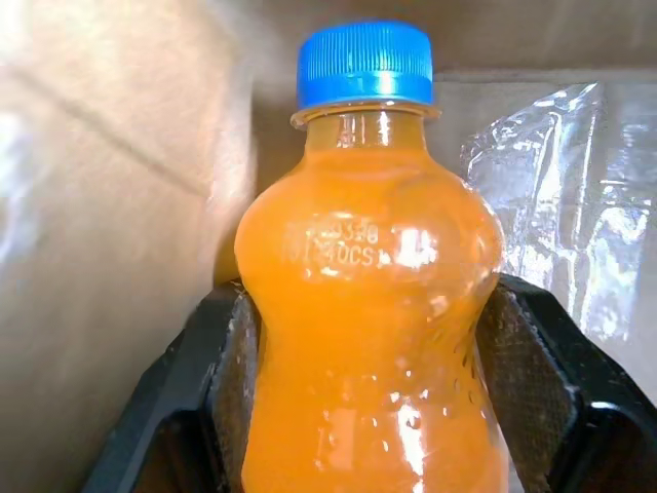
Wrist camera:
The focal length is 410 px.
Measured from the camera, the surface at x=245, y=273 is 8cm away.
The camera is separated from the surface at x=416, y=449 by 8cm.
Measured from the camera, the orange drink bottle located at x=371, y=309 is 7cm away.
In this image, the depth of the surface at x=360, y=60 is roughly 8cm.
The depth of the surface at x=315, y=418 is 8cm.
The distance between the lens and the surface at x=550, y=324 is 7cm.
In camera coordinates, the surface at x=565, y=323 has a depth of 7cm.
